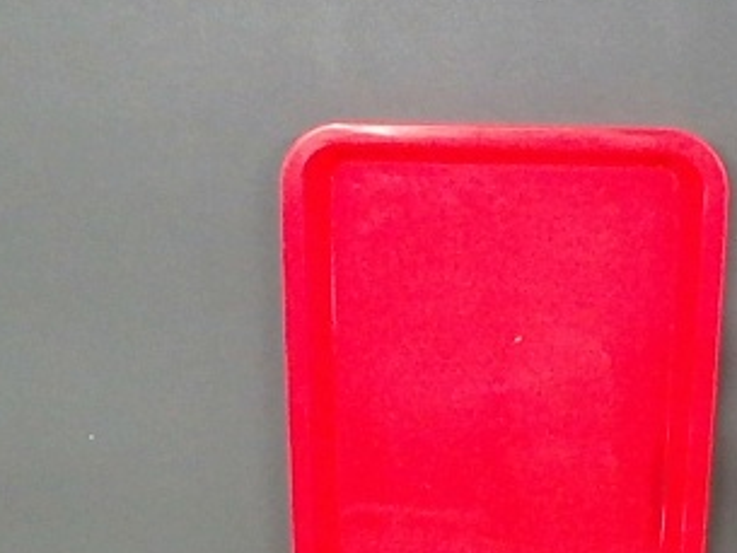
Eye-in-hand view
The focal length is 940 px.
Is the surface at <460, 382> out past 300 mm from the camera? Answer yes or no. yes
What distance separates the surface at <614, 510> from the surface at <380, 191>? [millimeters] The distance from the surface at <614, 510> to the surface at <380, 191> is 255 mm.
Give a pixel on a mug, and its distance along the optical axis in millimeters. This photo doesn't show any mug.
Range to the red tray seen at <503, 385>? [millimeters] The camera depth at the red tray seen at <503, 385> is 595 mm.
